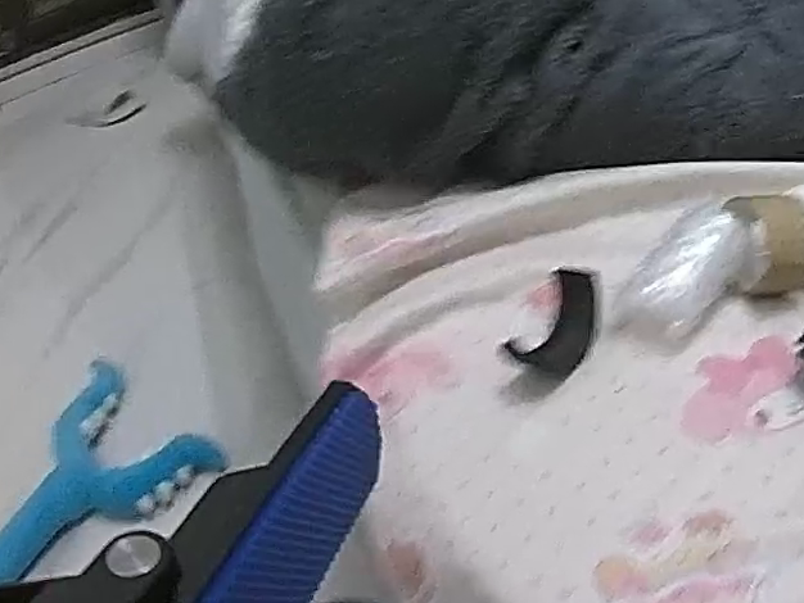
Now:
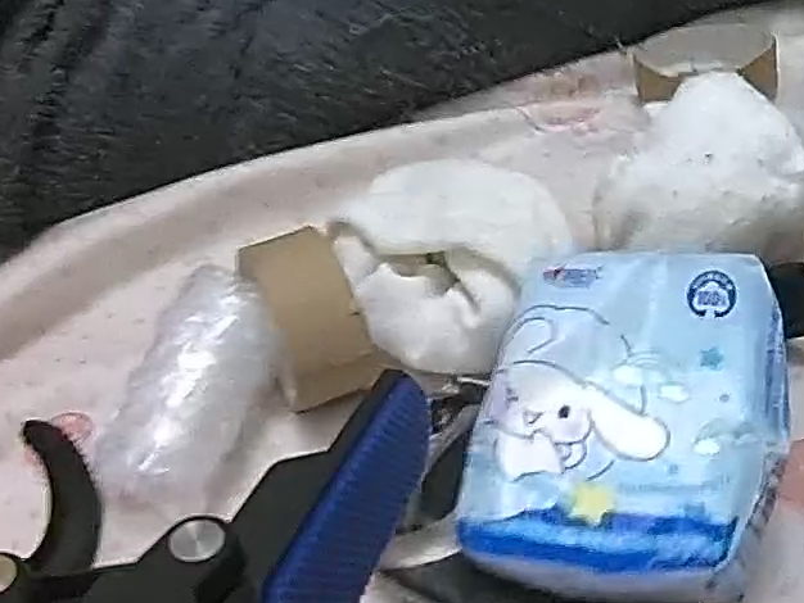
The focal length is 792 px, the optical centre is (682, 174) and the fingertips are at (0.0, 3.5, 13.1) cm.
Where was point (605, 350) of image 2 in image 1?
out of view
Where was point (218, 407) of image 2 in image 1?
[708, 280]
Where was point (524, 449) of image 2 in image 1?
out of view
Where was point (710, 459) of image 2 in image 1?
out of view
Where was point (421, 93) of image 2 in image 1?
out of view
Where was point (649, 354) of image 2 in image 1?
out of view
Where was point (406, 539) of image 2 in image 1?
out of view
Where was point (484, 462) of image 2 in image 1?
out of view
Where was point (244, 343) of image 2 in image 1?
[728, 249]
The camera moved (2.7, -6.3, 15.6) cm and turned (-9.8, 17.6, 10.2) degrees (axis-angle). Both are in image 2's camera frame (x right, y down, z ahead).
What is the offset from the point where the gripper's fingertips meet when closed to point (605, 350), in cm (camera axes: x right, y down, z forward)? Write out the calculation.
Match in image 1: out of view, so can't triangulate
Estimated depth ≈ 16.3 cm
Right of the camera = (x - centre x) · depth / focal length = (605 - 682) · 16.3 / 792 = -1.6 cm
Down from the camera = (y - centre y) · depth / focal length = (350 - 174) · 16.3 / 792 = 3.6 cm
Offset = (right, down, depth) - fingertips = (-1.6, 3.6, 16.3) - (0.0, 3.5, 13.1) = (-1.6, 0.1, 3.2) cm
If I closed now, would that point be between the fingertips? no
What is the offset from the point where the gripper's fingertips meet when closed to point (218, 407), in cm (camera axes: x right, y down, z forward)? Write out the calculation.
Match in image 1: (708, 280)
Lens distortion: too large to triangulate
Estimated depth ≈ 16.0 cm
Right of the camera ≈ -11.1 cm
Down from the camera ≈ 5.6 cm
Offset = (right, down, depth) - fingertips = (-11.1, 5.6, 16.0) - (0.0, 3.5, 13.1) = (-11.1, 2.1, 2.9) cm
If I closed now, would that point be between the fingertips? no
